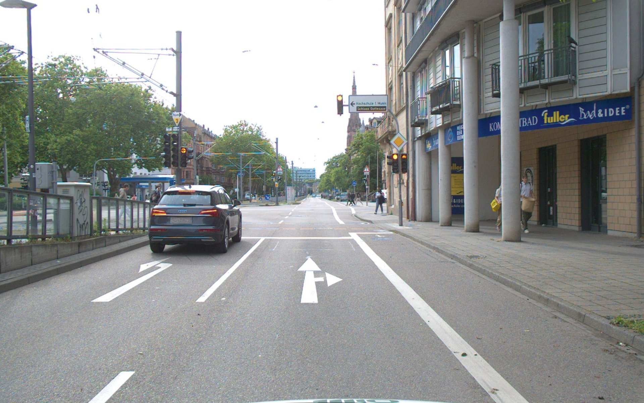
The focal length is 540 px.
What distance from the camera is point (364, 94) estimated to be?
24089 mm

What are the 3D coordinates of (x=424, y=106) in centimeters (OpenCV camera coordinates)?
(439, -395, 2459)

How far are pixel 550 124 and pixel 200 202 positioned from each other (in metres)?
10.9

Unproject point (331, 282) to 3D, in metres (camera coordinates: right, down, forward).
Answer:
(0.08, 1.37, 9.29)

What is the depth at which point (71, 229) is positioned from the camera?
1171 centimetres

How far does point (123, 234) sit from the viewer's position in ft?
49.1

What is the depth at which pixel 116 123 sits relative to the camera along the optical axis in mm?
79467

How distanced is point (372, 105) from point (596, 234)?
1085 centimetres

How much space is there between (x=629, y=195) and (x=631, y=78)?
3168 mm

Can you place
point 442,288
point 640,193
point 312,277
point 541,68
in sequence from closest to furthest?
point 442,288 → point 312,277 → point 640,193 → point 541,68

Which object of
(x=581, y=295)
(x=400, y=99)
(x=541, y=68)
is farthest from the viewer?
(x=400, y=99)

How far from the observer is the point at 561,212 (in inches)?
783

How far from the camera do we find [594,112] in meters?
15.8

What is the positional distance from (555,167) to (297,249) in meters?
11.9

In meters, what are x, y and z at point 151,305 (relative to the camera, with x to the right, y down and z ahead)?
(-2.40, 1.40, 7.40)

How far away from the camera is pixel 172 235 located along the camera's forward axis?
1273cm

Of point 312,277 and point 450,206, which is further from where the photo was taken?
point 450,206

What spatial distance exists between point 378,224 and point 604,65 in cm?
1185

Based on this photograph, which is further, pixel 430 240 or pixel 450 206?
pixel 450 206

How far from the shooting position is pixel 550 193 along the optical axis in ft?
71.9

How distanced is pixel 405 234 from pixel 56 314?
43.6 feet

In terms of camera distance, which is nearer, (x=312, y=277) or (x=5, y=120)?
(x=312, y=277)

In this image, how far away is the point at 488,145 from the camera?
26.3 meters
